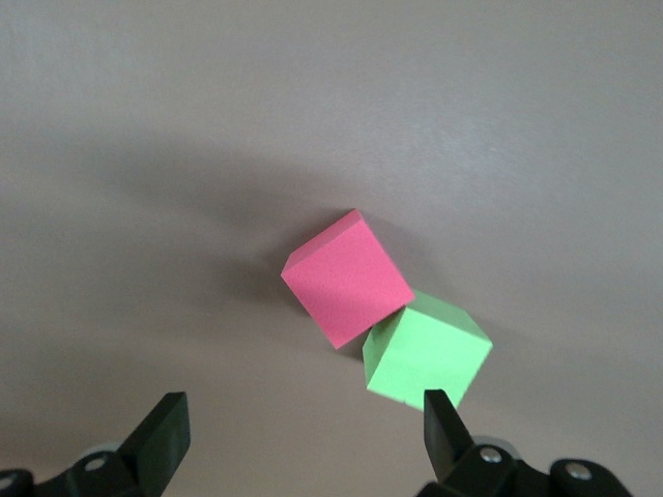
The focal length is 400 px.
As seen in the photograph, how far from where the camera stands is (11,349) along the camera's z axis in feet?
1.048

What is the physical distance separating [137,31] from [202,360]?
24.0 centimetres

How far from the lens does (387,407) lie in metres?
0.322

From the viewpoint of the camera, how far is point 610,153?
271 millimetres

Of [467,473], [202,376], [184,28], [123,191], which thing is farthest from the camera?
[202,376]

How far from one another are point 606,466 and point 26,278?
1.601 ft

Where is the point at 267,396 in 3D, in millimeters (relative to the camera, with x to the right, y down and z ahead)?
(-53, 118, 322)

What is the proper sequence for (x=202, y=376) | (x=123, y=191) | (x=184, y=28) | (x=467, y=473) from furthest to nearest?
(x=202, y=376) → (x=123, y=191) → (x=184, y=28) → (x=467, y=473)

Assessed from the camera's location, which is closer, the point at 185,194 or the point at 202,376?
the point at 185,194

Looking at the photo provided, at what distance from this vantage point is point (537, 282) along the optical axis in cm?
29.4

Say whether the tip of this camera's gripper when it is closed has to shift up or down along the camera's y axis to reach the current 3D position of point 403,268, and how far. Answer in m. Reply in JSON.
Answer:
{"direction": "up", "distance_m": 0.046}

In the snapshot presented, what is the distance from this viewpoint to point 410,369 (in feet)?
0.791

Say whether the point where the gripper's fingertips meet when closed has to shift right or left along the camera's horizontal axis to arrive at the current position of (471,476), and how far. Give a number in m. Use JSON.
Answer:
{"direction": "right", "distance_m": 0.044}

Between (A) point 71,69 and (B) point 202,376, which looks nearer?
(A) point 71,69

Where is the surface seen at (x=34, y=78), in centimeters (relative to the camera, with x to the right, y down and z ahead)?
(-20.5, -11.8, 27.2)

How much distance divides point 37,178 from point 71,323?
11.3cm

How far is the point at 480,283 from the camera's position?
295 millimetres

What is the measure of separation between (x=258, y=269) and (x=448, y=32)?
8.14 inches

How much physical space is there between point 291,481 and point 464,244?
0.808ft

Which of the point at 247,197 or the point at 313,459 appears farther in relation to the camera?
the point at 313,459

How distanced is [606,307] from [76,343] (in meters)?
0.411

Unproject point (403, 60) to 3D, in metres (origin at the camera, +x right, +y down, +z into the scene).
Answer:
(0.046, -0.125, 0.262)

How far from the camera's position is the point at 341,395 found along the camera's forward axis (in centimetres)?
32.0

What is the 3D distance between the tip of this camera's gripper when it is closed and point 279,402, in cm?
17.5

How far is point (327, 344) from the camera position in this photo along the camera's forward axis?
31.1 cm

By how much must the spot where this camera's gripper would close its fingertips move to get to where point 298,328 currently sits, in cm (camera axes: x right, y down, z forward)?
(-1.6, 0.1, 14.4)

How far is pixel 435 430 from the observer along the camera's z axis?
5.18 inches
